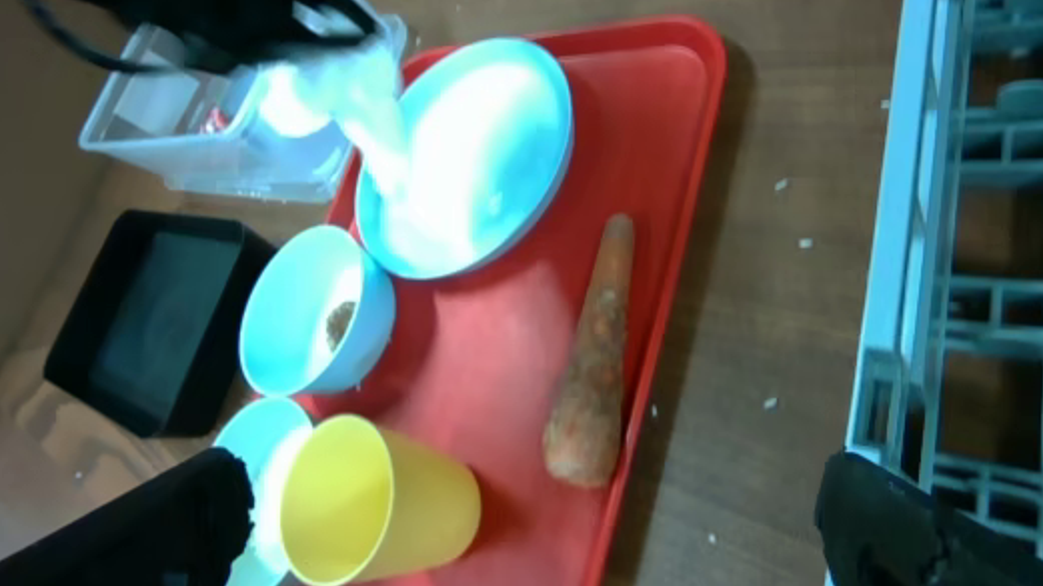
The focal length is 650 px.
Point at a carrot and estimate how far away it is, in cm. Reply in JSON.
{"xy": [583, 427], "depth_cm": 30.2}
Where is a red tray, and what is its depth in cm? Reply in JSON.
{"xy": [459, 387], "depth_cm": 39.2}
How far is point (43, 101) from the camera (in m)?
0.798
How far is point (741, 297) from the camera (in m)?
0.322
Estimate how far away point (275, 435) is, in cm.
44.1
